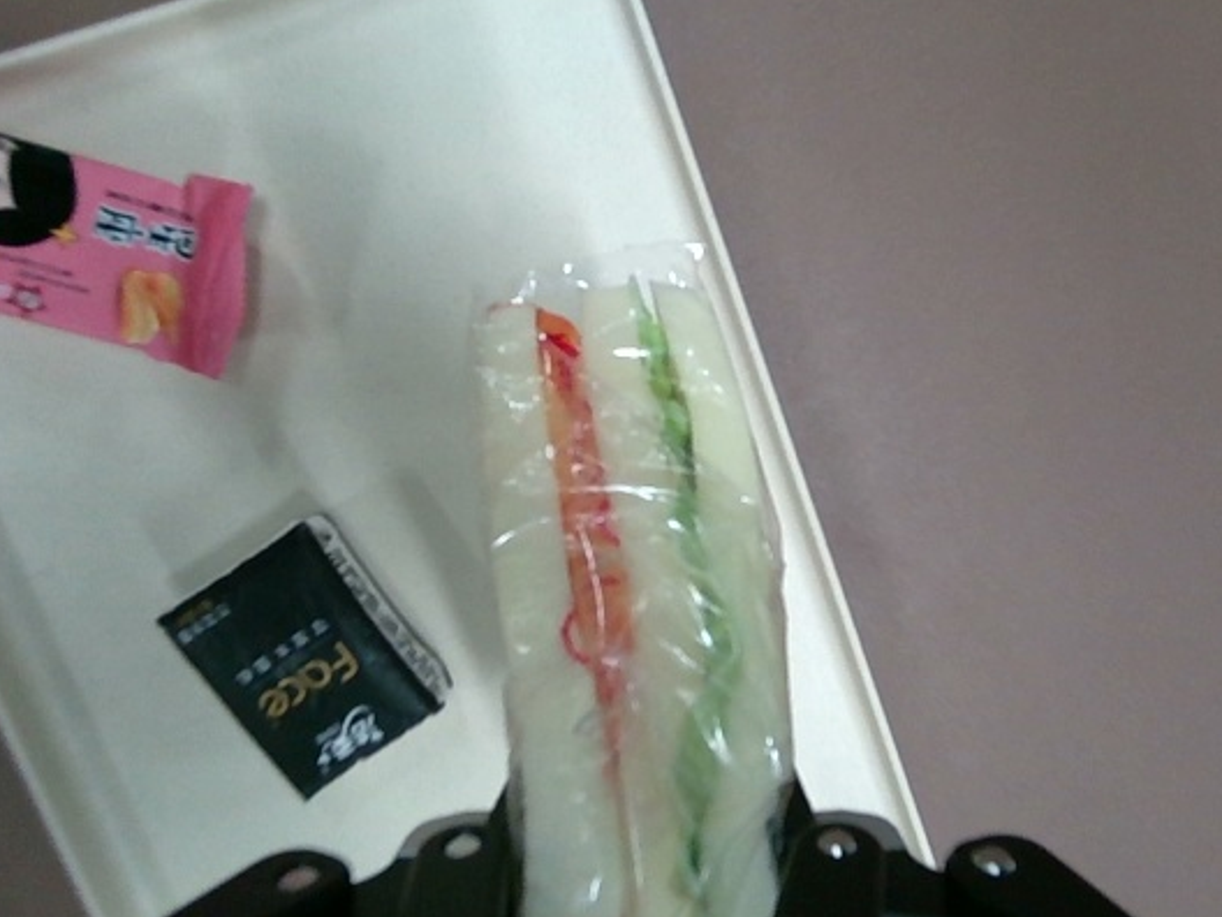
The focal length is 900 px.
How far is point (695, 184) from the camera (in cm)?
30.1
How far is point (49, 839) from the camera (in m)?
0.298
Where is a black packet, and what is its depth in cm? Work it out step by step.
Location: (304, 654)
Edge pixels: (238, 566), (382, 747)
Apparent span = √((382 − 238)² + (747 − 566)²) = 231 px
Real span ≈ 7.2 cm
Depth = focal length × real span / apparent span = 900 × 7.2 / 231 = 28.1 cm
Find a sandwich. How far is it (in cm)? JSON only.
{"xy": [632, 665], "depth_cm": 11.9}
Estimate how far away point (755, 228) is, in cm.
30.7
